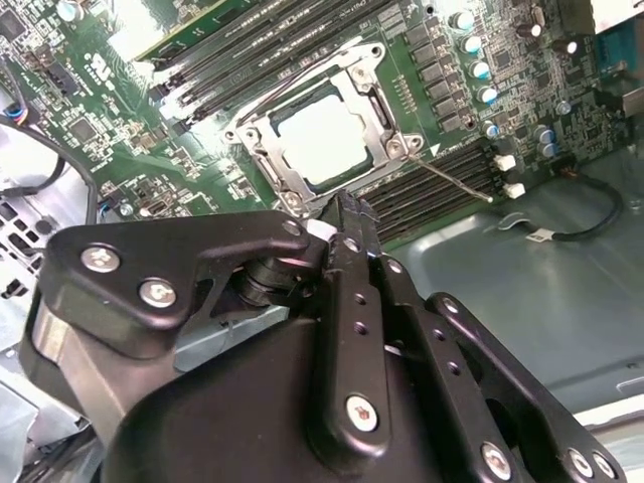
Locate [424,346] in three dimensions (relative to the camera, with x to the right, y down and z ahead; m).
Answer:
(0.023, 0.023, 0.087)

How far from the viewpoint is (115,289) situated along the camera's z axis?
0.07 meters

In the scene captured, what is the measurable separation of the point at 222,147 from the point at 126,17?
0.262 feet

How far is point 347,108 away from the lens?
0.22m

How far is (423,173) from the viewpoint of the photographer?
243 mm

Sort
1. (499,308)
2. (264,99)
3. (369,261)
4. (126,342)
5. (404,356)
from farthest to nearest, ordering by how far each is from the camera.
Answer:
(264,99)
(499,308)
(369,261)
(404,356)
(126,342)

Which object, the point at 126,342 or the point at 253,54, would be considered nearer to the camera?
the point at 126,342

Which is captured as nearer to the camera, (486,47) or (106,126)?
(486,47)

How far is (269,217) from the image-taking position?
11.1 centimetres

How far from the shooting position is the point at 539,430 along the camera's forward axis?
84 millimetres

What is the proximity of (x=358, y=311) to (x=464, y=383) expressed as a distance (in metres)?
0.03

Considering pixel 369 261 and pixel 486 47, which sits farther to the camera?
pixel 486 47

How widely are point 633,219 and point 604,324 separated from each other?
0.211 feet

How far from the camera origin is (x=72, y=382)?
0.07 meters

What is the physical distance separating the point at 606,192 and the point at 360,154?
5.26 inches

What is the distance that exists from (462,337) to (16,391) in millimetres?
256

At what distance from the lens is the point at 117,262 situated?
0.07 meters

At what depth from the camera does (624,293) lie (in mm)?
171

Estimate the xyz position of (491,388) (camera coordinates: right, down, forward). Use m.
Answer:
(0.043, 0.037, 0.099)

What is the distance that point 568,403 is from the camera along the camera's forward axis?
14.5 centimetres

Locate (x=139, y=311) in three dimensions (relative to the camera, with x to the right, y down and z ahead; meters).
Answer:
(-0.029, 0.012, 0.064)

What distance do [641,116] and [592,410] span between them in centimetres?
16.6

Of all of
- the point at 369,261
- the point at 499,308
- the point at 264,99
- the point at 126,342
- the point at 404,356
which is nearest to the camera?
the point at 126,342
